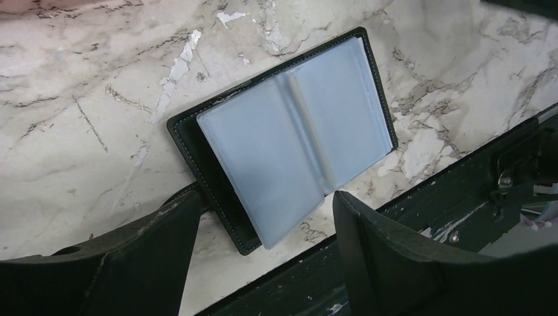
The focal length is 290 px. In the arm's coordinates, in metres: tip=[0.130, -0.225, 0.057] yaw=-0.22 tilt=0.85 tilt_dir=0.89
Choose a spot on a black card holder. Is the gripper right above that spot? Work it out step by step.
Black card holder: pixel (183, 126)
Where the gripper would land: (249, 187)
Gap right in the image ≈ -0.035 m
Gap up in the image ≈ 0.037 m
Image right, in the arm's axes = (cos(yaw), sin(yaw)) = (cos(-0.22), sin(-0.22)) = (0.976, -0.218)
Image up, in the arm's axes = (-sin(yaw), cos(yaw)) = (0.218, 0.976)
Move = gap right · image right + gap up · image up = -0.035 · (0.976, -0.218) + 0.037 · (0.218, 0.976) = (-0.026, 0.044) m
New position = tip + move = (0.130, -0.225) + (-0.026, 0.044) = (0.104, -0.181) m
Distance to move = √((-0.026)² + 0.044²) = 0.051 m
Lined up (within 0.02 m)? 0.051 ≥ 0.02, so no
